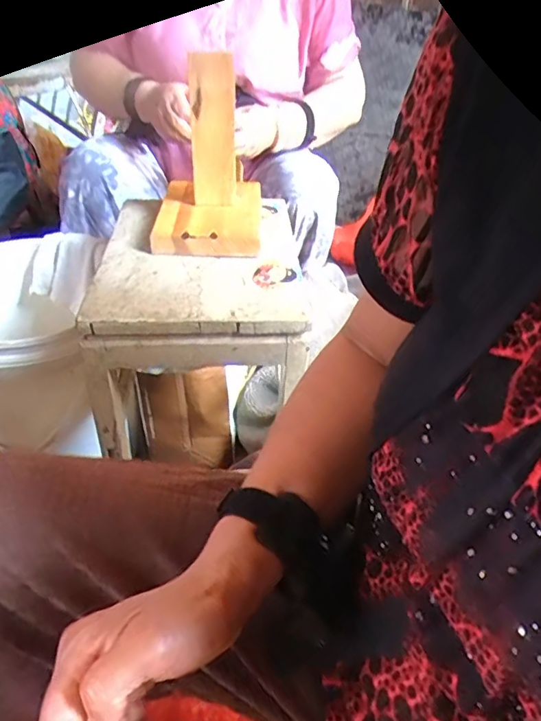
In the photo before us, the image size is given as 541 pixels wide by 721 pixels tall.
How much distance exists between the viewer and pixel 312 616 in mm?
330

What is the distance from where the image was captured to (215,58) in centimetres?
67.2

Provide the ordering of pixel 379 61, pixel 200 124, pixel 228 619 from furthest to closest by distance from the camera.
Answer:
pixel 379 61, pixel 200 124, pixel 228 619

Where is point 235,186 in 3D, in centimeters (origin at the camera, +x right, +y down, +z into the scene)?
(-5.0, -25.2, 79.1)

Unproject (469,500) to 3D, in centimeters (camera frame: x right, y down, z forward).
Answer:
(8.0, 5.6, 21.8)

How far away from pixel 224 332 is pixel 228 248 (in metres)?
0.16

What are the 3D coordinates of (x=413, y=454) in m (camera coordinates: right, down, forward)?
(0.065, 0.043, 0.249)

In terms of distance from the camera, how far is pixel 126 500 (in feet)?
1.24

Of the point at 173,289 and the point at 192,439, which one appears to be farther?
the point at 192,439

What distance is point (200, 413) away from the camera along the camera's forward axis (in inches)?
36.48

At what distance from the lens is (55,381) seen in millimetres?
748

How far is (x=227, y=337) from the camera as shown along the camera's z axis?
60.3 centimetres

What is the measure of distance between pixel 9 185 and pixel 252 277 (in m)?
0.63

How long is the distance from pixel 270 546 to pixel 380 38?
6.204 ft

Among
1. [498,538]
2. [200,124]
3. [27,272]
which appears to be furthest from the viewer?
[27,272]

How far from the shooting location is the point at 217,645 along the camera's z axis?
27.7 centimetres

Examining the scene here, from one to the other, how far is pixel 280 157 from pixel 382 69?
1.04 meters

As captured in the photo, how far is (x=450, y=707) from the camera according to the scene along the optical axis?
270mm

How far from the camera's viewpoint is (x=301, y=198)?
95.9 centimetres

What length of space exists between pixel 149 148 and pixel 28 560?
889mm

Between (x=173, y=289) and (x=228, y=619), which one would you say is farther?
(x=173, y=289)

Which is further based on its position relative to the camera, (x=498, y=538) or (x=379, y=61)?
(x=379, y=61)

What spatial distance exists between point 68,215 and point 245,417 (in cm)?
45.8
